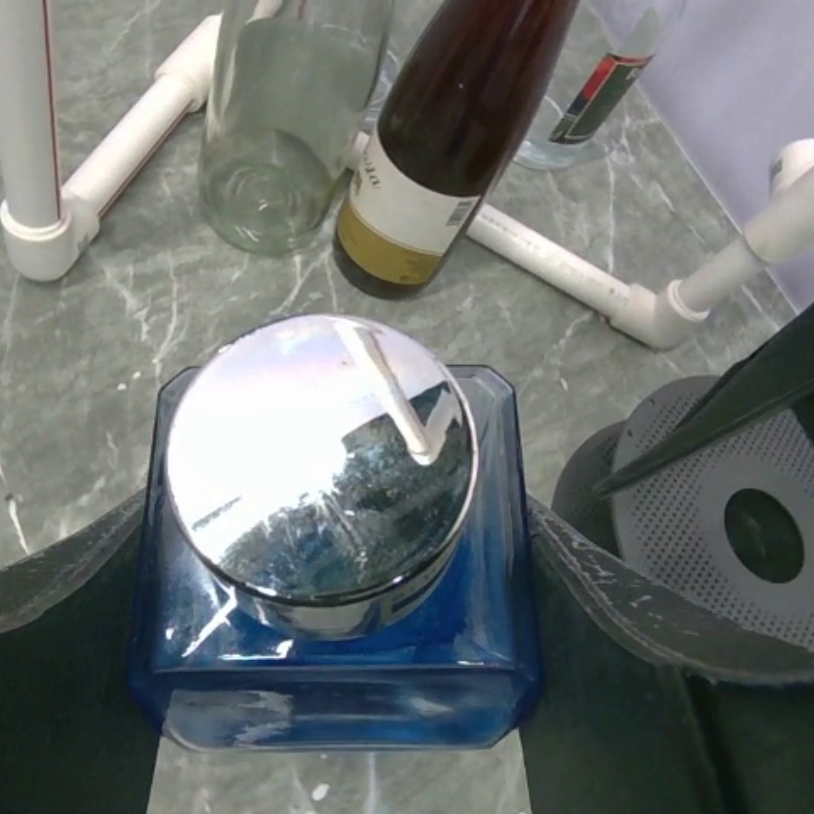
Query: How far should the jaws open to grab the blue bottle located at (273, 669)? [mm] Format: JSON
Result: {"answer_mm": 60}
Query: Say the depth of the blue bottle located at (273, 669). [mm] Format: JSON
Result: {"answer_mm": 98}
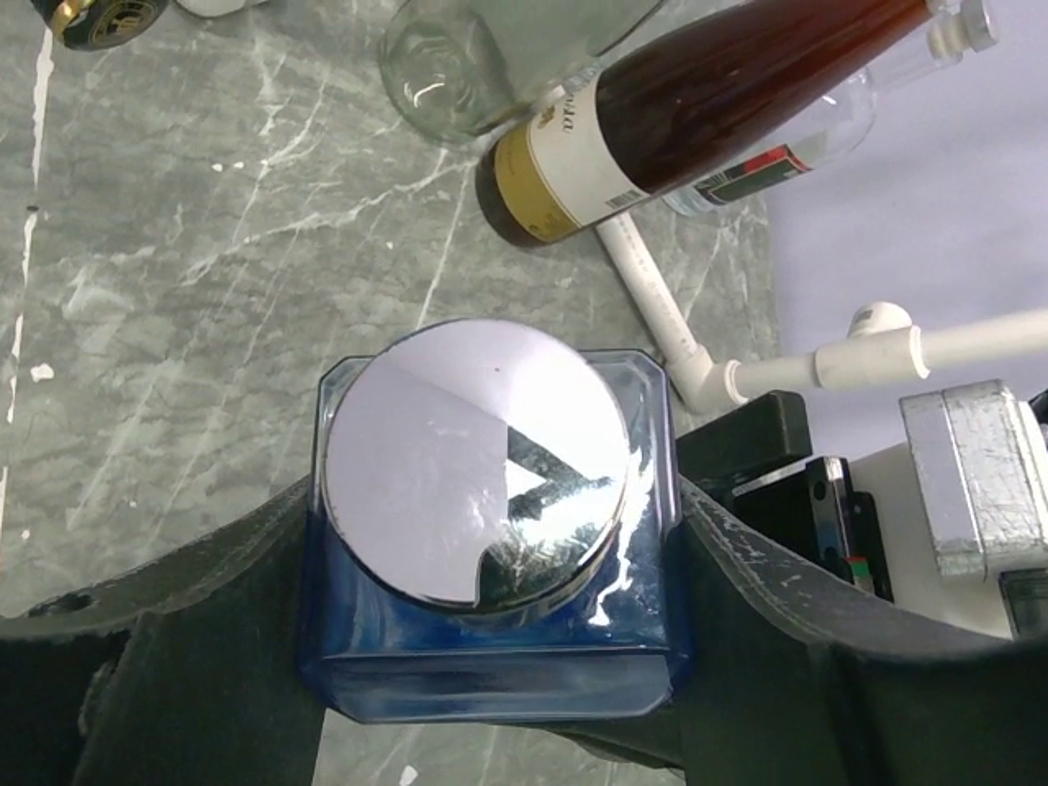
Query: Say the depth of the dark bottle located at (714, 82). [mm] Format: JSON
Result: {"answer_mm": 328}
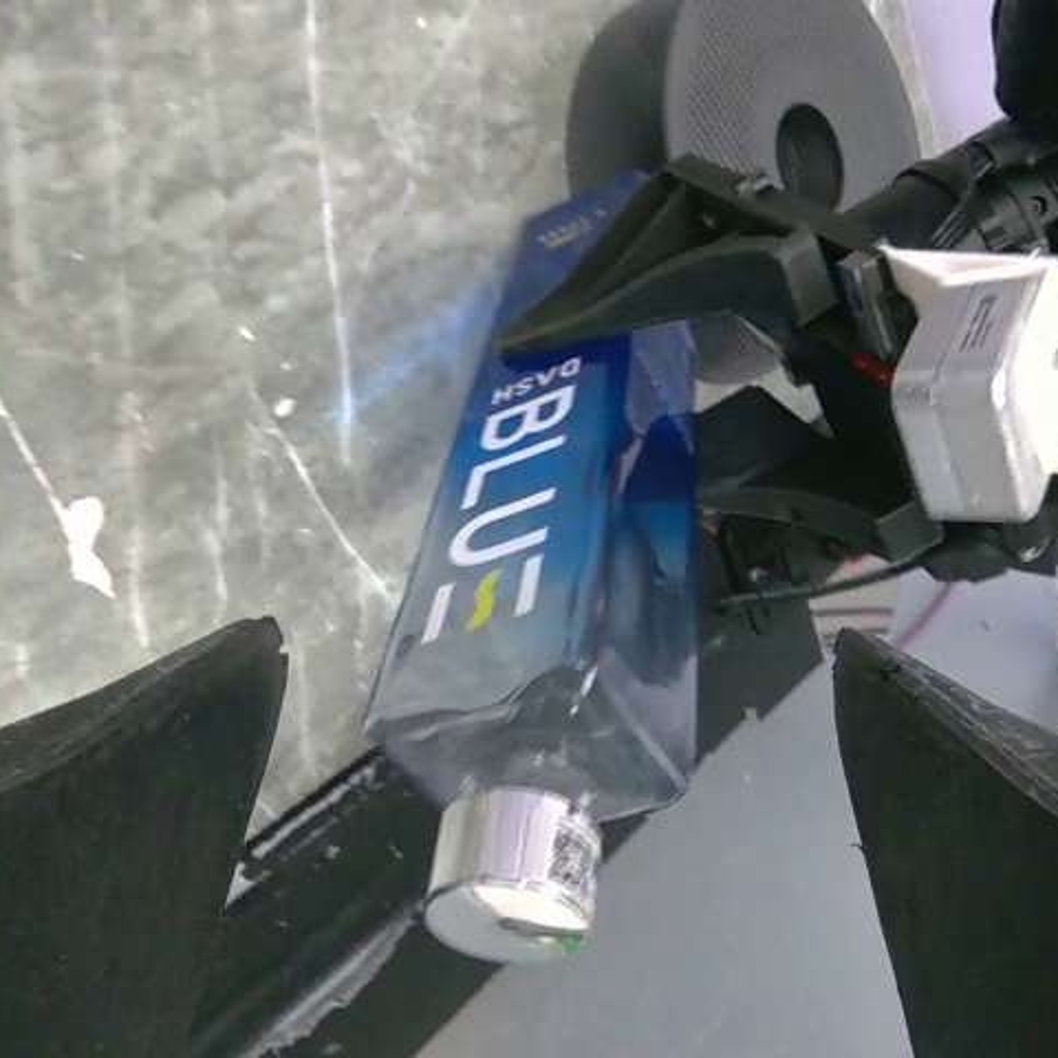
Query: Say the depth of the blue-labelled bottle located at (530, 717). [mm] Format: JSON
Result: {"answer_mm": 198}
